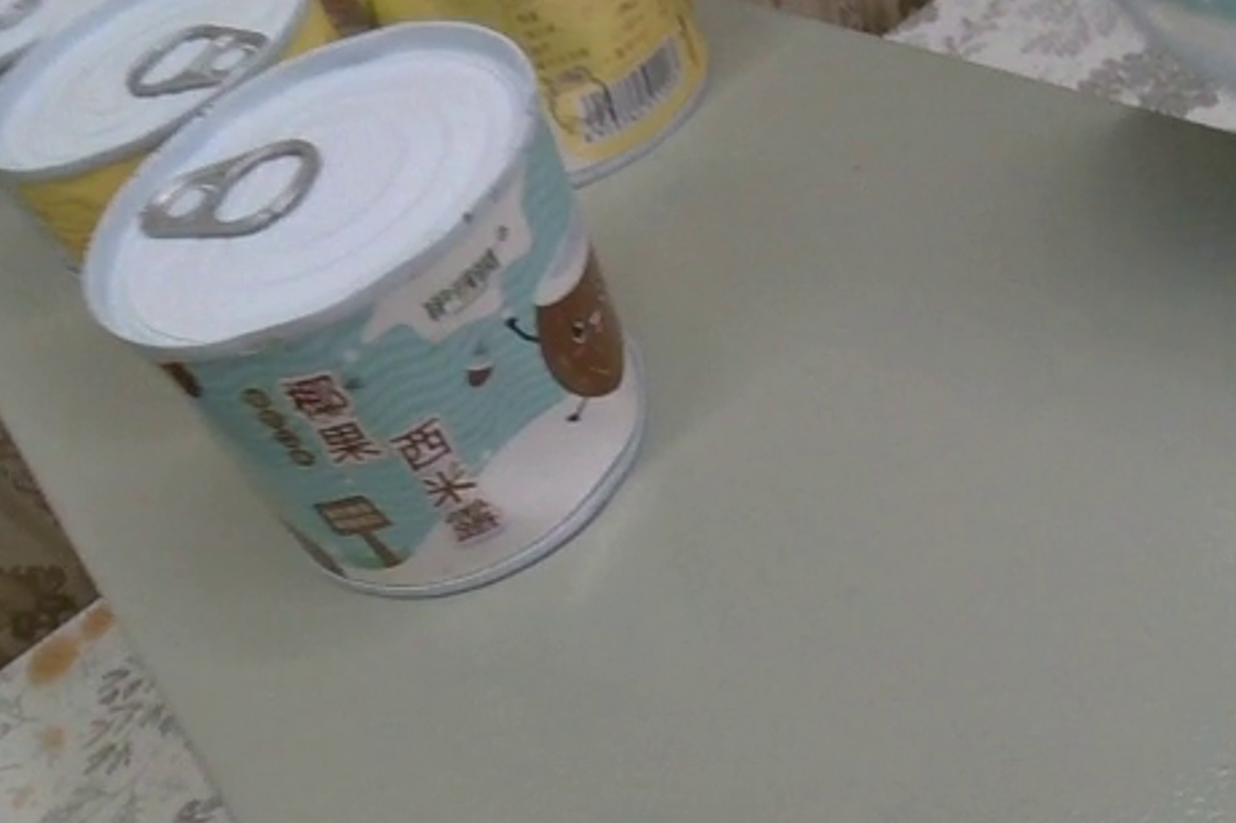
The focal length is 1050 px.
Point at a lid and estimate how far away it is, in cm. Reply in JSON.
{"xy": [325, 183], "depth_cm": 15.7}
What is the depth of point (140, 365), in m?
0.252
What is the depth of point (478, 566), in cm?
17.7
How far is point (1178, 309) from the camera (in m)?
0.166
